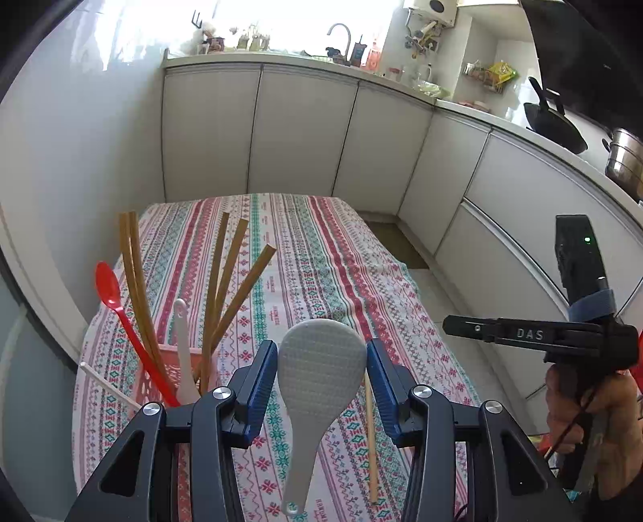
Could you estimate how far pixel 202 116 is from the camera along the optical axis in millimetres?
741

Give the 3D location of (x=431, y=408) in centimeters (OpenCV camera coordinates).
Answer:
(3.6, 4.2, 6.8)

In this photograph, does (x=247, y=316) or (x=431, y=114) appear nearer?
(x=247, y=316)

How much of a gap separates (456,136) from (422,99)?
0.25m

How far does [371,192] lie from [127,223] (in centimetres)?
118.0

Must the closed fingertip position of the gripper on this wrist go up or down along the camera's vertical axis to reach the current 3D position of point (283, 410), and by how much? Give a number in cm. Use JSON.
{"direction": "down", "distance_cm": 12.0}

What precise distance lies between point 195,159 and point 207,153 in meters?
0.06

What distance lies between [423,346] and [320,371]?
0.32m

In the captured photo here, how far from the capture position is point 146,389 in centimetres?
16.3

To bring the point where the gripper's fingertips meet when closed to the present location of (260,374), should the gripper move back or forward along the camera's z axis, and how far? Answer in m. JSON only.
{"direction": "back", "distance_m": 0.038}

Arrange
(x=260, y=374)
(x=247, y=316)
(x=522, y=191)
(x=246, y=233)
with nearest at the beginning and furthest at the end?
(x=260, y=374), (x=247, y=316), (x=246, y=233), (x=522, y=191)

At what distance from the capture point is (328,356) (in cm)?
11.1

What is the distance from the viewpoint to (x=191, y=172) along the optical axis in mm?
900

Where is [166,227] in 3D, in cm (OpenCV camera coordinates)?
(-35.3, -12.3, 47.1)

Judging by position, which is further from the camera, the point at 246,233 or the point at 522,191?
the point at 522,191

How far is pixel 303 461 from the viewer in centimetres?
10.1

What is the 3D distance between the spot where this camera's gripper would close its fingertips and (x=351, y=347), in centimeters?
2.4

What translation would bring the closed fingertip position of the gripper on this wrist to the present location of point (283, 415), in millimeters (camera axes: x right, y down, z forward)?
(-47, 125, 131)

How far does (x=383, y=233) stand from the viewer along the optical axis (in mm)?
1284

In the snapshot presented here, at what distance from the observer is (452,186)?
0.89 m

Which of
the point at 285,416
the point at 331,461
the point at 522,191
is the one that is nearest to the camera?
the point at 331,461

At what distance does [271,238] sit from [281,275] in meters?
0.12

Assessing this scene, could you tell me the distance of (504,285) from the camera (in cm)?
68.4

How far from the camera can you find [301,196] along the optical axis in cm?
67.5

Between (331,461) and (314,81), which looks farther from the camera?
(314,81)

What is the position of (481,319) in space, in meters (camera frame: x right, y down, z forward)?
(0.134, 0.032, 0.176)

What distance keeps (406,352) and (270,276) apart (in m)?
0.27
